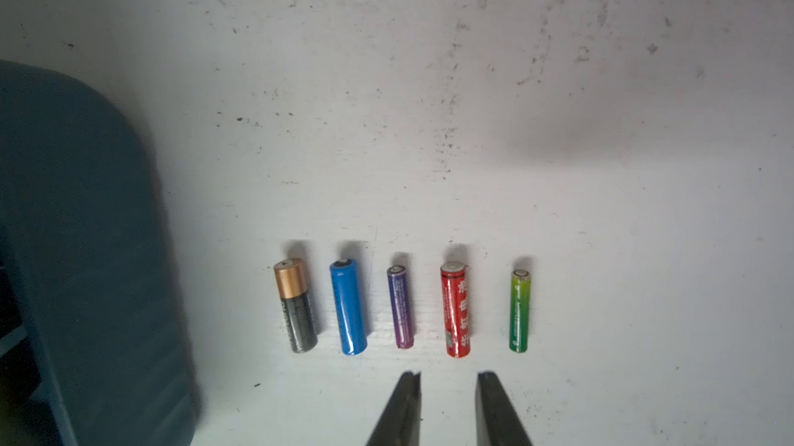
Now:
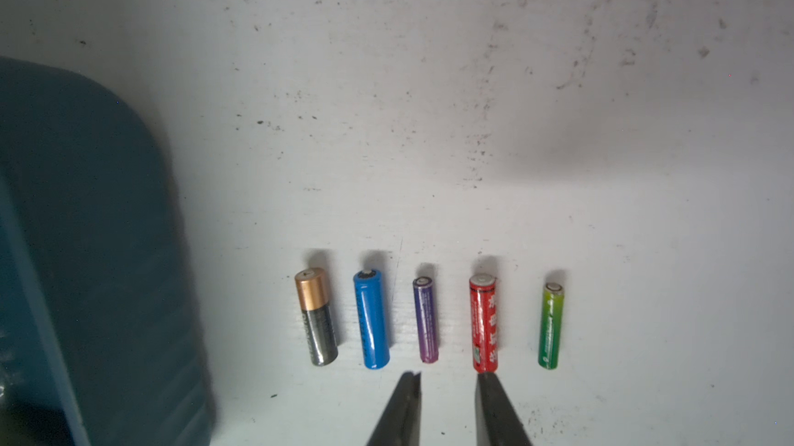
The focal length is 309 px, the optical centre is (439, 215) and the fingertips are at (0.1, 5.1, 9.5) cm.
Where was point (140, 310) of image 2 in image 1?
[123, 299]
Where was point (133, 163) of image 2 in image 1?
[118, 159]
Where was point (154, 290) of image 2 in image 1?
[137, 280]
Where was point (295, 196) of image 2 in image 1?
[274, 189]
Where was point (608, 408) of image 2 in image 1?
[579, 392]
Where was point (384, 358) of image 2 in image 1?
[362, 345]
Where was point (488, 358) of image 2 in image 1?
[460, 342]
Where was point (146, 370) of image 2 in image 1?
[128, 356]
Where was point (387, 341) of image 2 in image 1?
[364, 329]
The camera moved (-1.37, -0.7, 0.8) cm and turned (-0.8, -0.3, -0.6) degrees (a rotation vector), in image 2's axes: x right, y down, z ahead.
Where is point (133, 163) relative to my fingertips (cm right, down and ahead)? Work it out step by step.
In image 1: (118, 159)
Lens distortion: small
With the camera's turn undone = (118, 159) rotated by (0.8, 0.3, 0.6) degrees = (121, 152)
Shift in x = 121 − 133 = -12 px
Pixels from centre = 121 − 439 = -318 px
Depth = (focal length × move right − pixels from centre × move ahead) / shift = (309 × (-1.37) − (-318) × 0.8) / (-12) = (-423.33 − (-254.4)) / (-12) = -168.93 / (-12) = 14.1 cm
Right of the camera ≈ -14.0 cm
Down from the camera ≈ -2.2 cm
Offset = (right, down, depth) − fingertips = (-14.0, -2.2, 14.1) − (0.1, 5.1, 9.5) = (-14.1, -7.3, 4.6) cm
Between the fingers? no
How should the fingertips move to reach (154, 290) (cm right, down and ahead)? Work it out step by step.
In image 1: (137, 280)
Lens distortion: small
With the camera's turn undone = (137, 280) rotated by (0.8, 0.3, 0.6) degrees = (140, 272)
Shift in y = 272 − 290 = -18 px
Pixels from centre = 272 − 215 = 57 px
Depth = (focal length × move down − pixels from centre × move ahead) / shift = (309 × (-0.7) − 57 × 0.8) / (-18) = (-216.3 − 45.6) / (-18) = -261.9 / (-18) = 14.5 cm
Right of the camera ≈ -13.4 cm
Down from the camera ≈ 3.3 cm
Offset = (right, down, depth) − fingertips = (-13.4, 3.3, 14.5) − (0.1, 5.1, 9.5) = (-13.5, -1.8, 5.0) cm
Between the fingers? no
